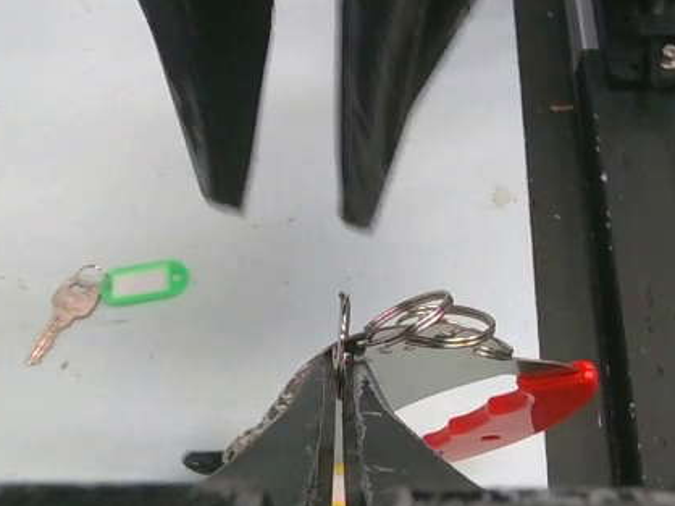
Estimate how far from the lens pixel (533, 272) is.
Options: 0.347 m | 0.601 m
0.347 m
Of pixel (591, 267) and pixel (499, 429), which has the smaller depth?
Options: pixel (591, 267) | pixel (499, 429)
pixel (499, 429)
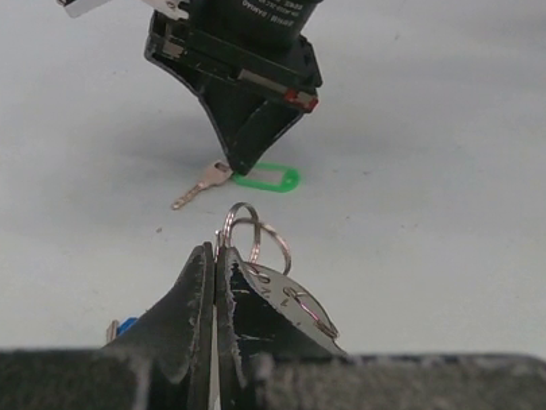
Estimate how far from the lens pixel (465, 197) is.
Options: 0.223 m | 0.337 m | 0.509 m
0.337 m
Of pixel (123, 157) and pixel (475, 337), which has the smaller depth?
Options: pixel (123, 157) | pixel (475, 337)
pixel (475, 337)
